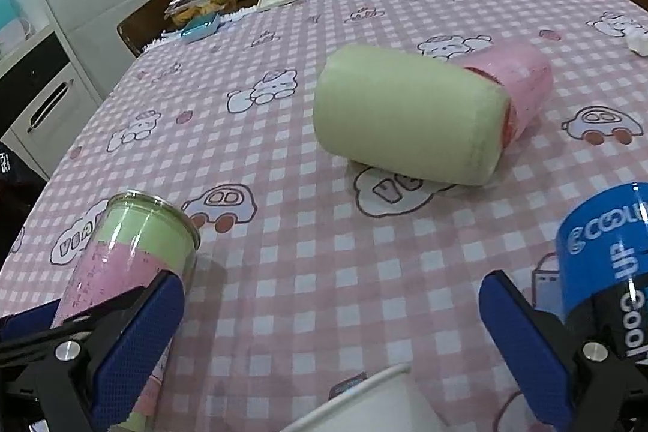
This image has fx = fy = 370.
The pale green cylinder at (416, 116) — how wide is it in reality? Answer in cm. Roughly is fine. Number only.
7

From end to end, how long is the pale green cylinder at (416, 116)? Answer in cm. Roughly is fine. Number only.
11

Estimate the camera's range to the dark can at (626, 273). Answer in cm. Roughly is fine. Number only.
10

